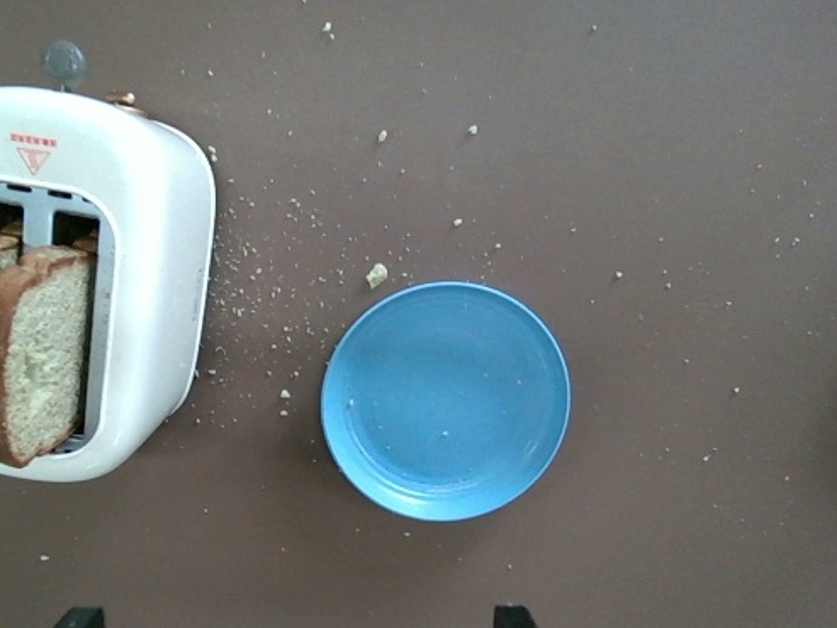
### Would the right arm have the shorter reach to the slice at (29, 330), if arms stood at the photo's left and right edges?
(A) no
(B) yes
A

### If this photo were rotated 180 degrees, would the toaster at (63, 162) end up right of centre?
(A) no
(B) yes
B

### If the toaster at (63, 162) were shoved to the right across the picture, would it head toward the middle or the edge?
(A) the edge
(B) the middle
B

